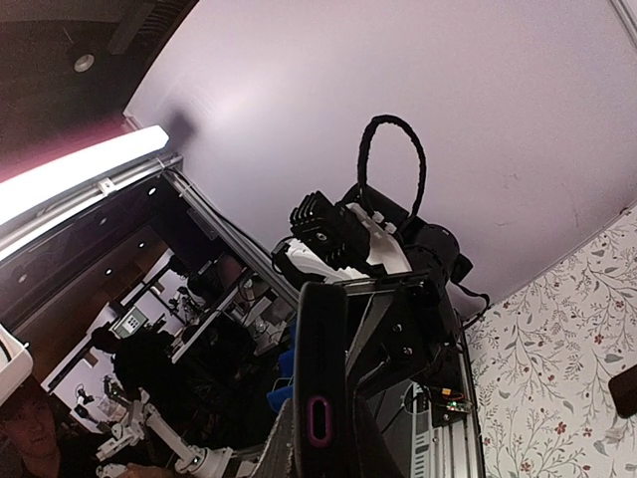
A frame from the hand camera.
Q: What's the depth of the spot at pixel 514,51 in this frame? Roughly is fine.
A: It's roughly 20 inches from the lens.
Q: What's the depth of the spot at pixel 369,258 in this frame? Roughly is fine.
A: It's roughly 9 inches from the lens.
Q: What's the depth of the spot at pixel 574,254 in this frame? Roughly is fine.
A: It's roughly 23 inches from the lens.
